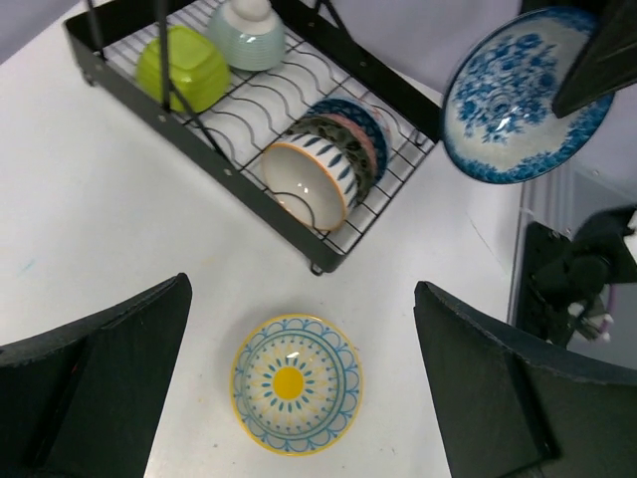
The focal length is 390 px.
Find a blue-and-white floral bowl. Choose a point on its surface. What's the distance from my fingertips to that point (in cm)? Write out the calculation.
Where the fingertips would meet: pixel (301, 288), depth ≈ 14.9 cm
Blue-and-white floral bowl: pixel (503, 133), depth ≈ 29.3 cm
Forward = object depth - fingertip depth = 29.3 - 14.9 = 14.4 cm
Right of the fingertips ≈ 14.7 cm
Down from the fingertips ≈ -9.9 cm
Straight-line distance = √(forward² + right² + down²) = √(14.4² + 14.7² + (-9.9)²) = 22.8 cm
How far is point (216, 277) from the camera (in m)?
0.422
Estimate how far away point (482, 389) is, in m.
0.087
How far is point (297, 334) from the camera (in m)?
0.384
